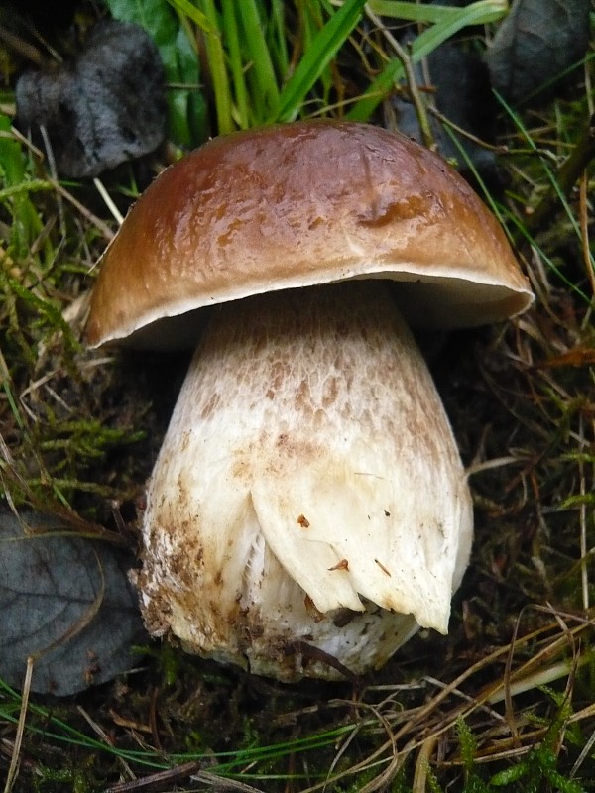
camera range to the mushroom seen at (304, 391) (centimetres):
21.0
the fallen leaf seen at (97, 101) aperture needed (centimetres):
3.3
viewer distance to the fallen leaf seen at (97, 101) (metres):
0.249
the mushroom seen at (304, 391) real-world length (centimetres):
12.5
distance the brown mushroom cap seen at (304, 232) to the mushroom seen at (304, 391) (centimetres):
4.1
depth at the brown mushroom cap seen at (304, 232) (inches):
7.3
